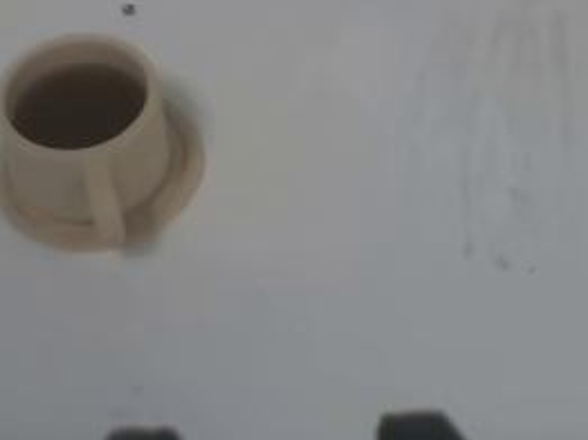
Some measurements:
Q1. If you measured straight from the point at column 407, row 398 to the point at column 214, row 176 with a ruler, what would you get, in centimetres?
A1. about 10.8 centimetres

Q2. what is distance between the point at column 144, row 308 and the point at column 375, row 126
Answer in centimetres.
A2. about 10.9 centimetres

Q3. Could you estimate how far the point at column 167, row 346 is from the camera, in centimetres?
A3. about 41.9 centimetres

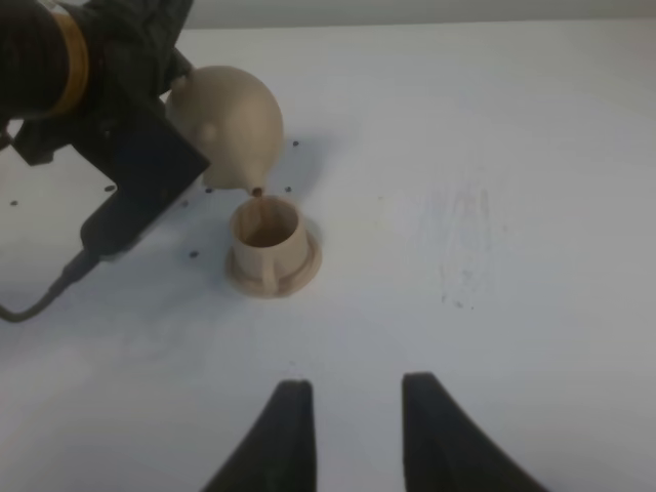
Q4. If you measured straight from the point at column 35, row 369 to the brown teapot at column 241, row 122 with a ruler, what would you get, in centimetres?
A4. about 22.4 centimetres

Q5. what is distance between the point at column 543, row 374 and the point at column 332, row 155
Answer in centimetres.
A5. about 26.8 centimetres

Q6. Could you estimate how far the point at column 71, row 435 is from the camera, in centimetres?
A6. about 9.7 centimetres

